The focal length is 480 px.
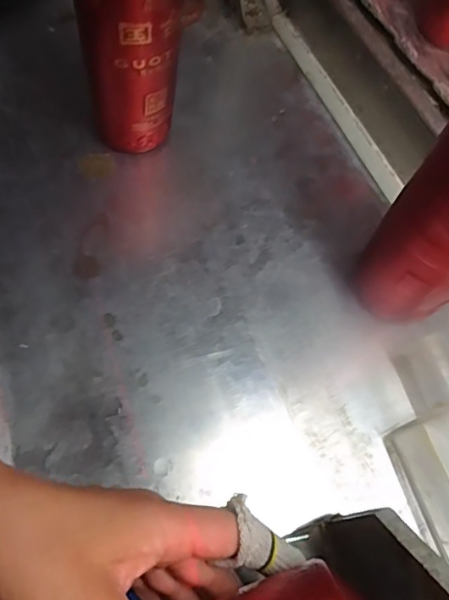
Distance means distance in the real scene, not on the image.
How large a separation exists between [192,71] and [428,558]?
0.516m

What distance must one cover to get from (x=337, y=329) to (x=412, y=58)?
0.337 m

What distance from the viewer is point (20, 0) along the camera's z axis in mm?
575

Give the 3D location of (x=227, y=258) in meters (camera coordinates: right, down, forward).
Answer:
(0.002, -0.037, 0.428)

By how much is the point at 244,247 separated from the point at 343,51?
1.053 feet

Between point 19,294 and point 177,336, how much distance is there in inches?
5.26

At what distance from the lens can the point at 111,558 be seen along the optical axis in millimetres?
200

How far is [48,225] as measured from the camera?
0.420 metres

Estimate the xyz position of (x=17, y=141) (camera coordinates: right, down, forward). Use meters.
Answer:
(-0.211, -0.161, 0.474)

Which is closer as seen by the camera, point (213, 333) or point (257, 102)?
point (213, 333)

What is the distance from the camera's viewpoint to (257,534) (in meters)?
0.241

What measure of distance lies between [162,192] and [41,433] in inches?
9.45

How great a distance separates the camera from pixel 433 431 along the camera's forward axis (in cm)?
33.6

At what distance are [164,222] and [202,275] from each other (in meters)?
0.065

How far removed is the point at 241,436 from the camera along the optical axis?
36.0 cm

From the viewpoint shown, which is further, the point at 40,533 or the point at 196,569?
the point at 196,569

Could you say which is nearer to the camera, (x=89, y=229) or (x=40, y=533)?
(x=40, y=533)

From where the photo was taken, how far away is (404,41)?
55.4 centimetres

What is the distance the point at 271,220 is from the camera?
1.506 feet

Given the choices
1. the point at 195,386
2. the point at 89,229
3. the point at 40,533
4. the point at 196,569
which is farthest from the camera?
the point at 89,229

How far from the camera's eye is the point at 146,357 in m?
0.376

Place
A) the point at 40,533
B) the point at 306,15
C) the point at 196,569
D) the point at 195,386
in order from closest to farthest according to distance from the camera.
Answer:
the point at 40,533 → the point at 196,569 → the point at 195,386 → the point at 306,15

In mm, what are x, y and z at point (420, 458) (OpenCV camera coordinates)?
(131, 106, 341)
